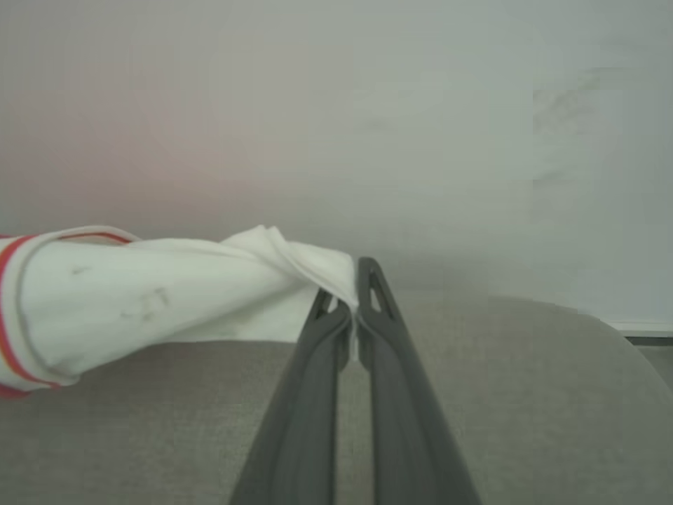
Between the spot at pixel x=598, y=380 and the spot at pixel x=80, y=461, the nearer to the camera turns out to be the spot at pixel x=80, y=461.
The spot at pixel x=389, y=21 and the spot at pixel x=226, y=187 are 24 cm apart.
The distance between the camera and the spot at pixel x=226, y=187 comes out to 40 cm.
